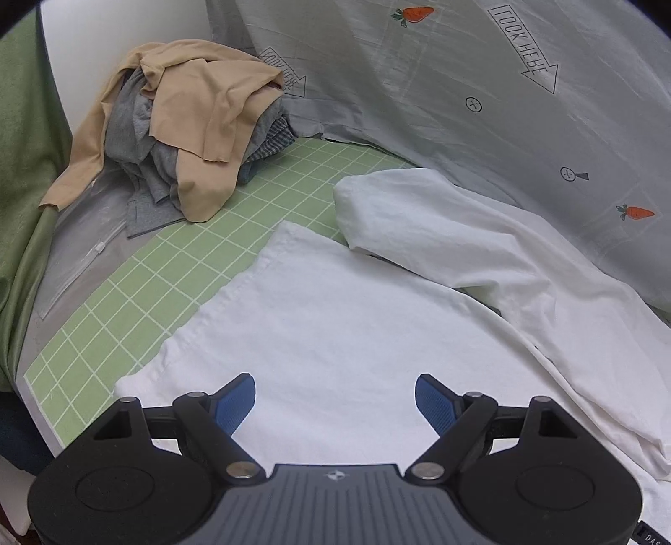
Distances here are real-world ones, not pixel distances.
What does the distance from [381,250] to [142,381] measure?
11.35 inches

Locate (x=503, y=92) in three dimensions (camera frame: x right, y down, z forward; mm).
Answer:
(257, -325, 341)

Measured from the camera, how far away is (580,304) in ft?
1.218

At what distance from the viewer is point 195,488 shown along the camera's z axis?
51 millimetres

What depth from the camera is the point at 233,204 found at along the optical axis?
0.427 metres

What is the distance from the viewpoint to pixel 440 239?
33.0 centimetres

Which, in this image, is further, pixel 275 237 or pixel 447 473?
pixel 275 237

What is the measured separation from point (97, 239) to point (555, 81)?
71.2 centimetres

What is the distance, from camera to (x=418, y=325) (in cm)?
32.7

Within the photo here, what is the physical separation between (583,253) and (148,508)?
64.8cm

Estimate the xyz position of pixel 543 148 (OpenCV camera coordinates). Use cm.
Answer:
(33.4, -25.0, 37.1)

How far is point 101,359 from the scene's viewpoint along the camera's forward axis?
267 millimetres

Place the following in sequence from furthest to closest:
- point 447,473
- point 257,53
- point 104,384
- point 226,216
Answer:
1. point 257,53
2. point 226,216
3. point 104,384
4. point 447,473

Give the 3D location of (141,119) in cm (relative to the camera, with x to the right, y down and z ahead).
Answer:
(-28.7, -27.3, 33.3)

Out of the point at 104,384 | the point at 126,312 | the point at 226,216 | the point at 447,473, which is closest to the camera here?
the point at 447,473

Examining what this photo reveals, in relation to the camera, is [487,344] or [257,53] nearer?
[487,344]

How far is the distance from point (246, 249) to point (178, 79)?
31.1cm

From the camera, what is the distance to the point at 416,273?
14.00 inches

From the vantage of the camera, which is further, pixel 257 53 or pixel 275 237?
pixel 257 53

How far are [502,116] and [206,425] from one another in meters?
0.541

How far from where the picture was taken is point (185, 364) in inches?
10.72

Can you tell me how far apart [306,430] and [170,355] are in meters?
0.151

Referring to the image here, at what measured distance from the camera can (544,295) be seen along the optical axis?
1.056 feet
